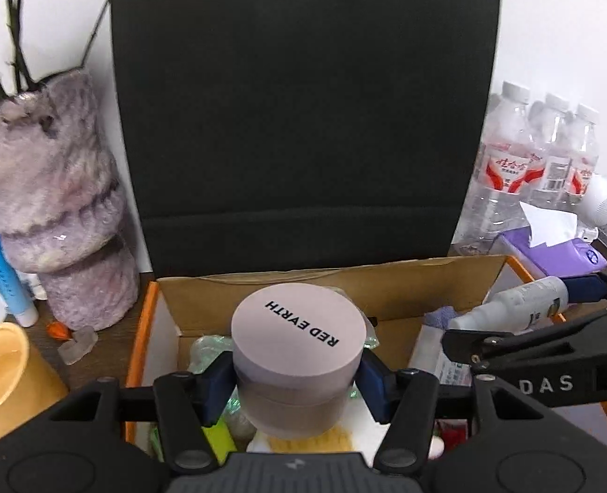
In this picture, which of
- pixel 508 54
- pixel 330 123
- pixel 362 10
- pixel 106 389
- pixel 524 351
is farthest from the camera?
pixel 508 54

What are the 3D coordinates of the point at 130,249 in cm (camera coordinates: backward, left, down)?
(-35.3, 19.1, 0.1)

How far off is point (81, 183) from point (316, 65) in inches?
7.55

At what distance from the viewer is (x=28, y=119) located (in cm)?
17.3

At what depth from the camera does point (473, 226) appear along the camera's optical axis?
390 mm

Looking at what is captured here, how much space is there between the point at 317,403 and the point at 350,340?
0.027 meters

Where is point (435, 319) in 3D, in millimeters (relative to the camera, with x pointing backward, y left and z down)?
(-276, -111, 60)

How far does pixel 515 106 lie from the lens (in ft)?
1.012

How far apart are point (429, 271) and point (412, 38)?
19.5cm

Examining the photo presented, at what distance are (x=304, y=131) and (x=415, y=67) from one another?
0.283 feet

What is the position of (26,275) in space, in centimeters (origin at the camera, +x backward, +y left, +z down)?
(-30.1, 31.0, 2.6)

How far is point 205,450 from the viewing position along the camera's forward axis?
6.0 cm

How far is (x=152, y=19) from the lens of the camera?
0.160 meters

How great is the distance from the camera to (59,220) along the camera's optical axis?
0.738 ft

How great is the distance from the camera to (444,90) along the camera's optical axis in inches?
8.22

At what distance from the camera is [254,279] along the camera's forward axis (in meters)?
0.274

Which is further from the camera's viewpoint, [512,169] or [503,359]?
[512,169]

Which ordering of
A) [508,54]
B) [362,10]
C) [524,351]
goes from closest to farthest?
1. [524,351]
2. [362,10]
3. [508,54]

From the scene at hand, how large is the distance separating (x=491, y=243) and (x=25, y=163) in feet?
1.523

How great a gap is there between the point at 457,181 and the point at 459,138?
0.120 feet

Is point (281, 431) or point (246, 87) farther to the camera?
point (246, 87)

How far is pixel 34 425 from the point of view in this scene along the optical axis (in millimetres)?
54
